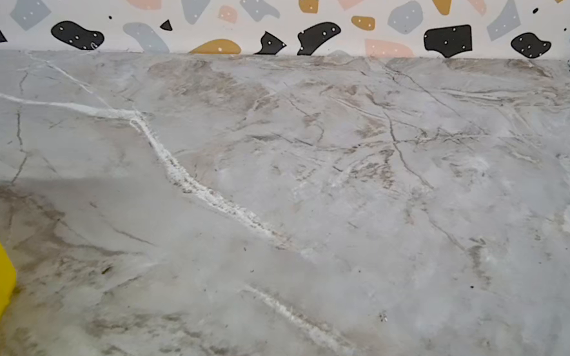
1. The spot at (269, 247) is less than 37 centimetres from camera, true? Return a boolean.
true
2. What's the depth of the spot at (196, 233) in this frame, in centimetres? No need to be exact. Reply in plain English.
The spot at (196, 233) is at a depth of 28 centimetres.
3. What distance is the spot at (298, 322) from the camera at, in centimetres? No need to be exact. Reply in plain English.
From the viewpoint of this photo, the spot at (298, 322) is 22 centimetres away.
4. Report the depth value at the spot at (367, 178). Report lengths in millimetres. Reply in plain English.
The distance from the camera to the spot at (367, 178) is 301 millimetres.
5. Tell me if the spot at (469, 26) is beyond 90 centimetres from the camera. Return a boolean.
false
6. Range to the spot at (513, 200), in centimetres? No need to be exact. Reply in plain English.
The camera sees the spot at (513, 200) at a depth of 27 centimetres.
